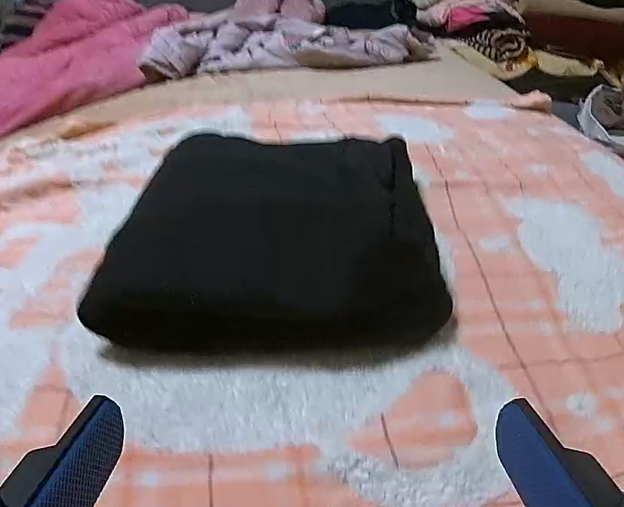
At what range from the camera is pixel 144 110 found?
0.804 metres

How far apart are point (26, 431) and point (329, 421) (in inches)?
6.26

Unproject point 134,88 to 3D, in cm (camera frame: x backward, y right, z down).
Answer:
(-101.5, -42.6, -40.3)

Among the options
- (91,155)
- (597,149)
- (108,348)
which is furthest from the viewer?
(91,155)

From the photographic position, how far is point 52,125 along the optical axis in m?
0.821

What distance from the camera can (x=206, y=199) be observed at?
283mm

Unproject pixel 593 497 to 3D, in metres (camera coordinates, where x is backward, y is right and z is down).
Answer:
(-0.063, 0.051, 0.043)

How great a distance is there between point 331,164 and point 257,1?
163.7cm

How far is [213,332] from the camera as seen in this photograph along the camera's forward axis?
239 millimetres

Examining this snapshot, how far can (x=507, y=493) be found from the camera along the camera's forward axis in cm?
16.1

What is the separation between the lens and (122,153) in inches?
21.63

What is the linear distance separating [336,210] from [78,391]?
175 mm

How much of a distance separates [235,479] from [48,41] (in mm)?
1908

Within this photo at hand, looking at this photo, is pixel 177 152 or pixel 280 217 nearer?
pixel 280 217

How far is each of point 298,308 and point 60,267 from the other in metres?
0.226

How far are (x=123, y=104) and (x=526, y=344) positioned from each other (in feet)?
2.961

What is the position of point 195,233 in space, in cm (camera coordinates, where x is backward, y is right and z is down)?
(-25.6, -6.6, -1.1)

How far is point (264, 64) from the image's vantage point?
1.017 m

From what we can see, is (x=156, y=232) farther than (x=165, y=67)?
No

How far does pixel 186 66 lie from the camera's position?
3.436ft

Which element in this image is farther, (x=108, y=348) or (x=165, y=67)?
(x=165, y=67)

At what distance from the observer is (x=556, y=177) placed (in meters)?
0.435

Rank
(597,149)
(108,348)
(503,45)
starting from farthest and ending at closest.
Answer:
1. (503,45)
2. (597,149)
3. (108,348)
